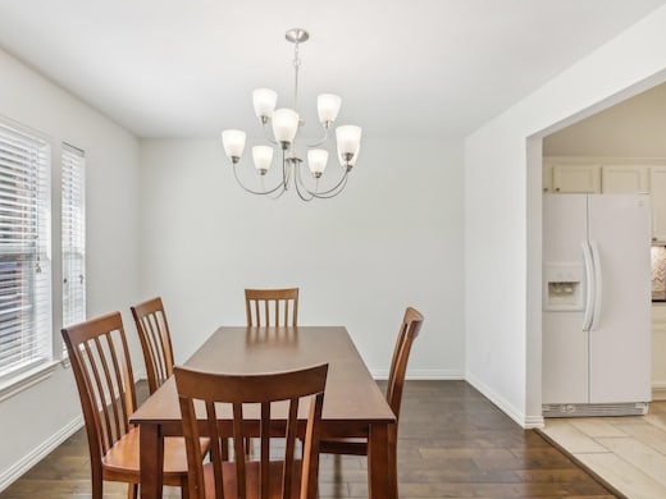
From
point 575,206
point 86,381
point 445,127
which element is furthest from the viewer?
point 445,127

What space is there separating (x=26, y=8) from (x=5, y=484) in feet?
8.04

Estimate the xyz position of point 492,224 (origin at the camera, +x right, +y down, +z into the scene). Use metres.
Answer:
(1.38, -0.21, 3.95)

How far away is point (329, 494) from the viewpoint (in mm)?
2355

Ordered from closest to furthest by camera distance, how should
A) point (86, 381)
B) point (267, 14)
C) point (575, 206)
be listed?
point (86, 381) → point (267, 14) → point (575, 206)

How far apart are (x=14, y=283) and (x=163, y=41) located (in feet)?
5.37

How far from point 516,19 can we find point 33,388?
3.40 metres

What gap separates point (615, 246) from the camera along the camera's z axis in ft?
11.4

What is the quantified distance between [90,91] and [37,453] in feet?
7.97

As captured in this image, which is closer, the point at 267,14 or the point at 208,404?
the point at 208,404

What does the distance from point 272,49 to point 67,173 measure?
5.82 feet

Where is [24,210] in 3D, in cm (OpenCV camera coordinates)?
(-188, -24, 260)

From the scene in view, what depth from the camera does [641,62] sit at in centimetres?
231

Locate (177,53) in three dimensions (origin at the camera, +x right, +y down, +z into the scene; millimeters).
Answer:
(-889, -1119, 2492)

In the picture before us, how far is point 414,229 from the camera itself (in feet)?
14.9

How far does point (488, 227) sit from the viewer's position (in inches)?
159

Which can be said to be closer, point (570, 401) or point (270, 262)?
point (570, 401)

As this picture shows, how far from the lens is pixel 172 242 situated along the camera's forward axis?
440 centimetres

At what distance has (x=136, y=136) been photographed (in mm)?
4297

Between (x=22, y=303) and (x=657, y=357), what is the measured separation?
15.6ft

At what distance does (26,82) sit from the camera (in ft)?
8.47

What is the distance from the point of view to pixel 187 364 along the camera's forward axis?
79.3 inches
